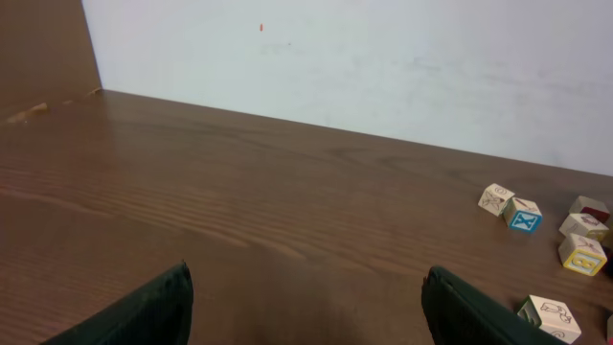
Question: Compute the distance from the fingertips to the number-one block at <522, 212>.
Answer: About 40.2 centimetres

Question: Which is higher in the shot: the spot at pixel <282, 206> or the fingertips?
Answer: The spot at pixel <282, 206>

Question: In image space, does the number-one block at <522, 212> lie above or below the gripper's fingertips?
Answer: Above

